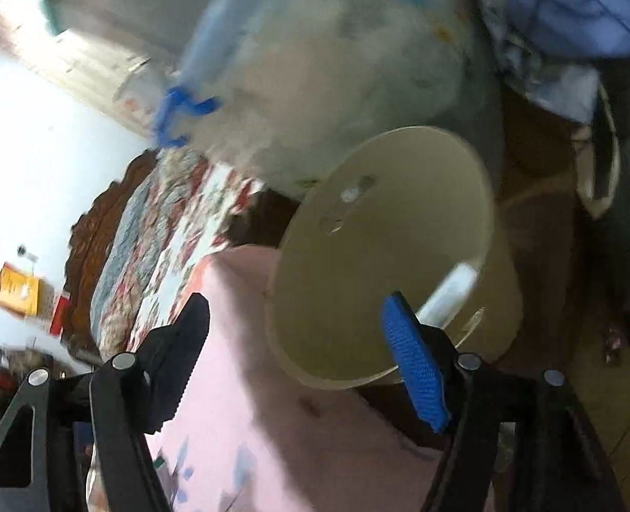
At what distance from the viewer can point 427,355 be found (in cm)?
8.6

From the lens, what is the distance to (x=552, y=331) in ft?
0.863

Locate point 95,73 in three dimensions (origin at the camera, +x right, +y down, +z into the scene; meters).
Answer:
(-1.441, -1.163, 1.438)

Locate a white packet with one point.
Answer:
(451, 291)

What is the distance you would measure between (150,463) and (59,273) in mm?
2691

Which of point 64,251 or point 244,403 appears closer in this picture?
point 244,403

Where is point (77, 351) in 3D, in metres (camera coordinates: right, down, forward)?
(-1.864, 0.828, 1.909)

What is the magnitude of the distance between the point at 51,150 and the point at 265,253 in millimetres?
2489

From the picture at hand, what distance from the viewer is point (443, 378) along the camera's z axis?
0.254 ft

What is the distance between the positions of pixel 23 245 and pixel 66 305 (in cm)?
61.0

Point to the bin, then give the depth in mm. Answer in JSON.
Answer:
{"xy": [376, 263], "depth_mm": 361}

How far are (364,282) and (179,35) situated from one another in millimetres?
399

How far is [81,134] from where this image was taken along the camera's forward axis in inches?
75.14

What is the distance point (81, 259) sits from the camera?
6.398 feet

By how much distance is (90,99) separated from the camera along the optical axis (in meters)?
1.795

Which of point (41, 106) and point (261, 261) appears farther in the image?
point (41, 106)

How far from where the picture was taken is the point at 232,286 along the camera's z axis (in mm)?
413

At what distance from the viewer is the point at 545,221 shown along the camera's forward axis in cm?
30.8

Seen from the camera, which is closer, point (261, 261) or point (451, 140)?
point (451, 140)
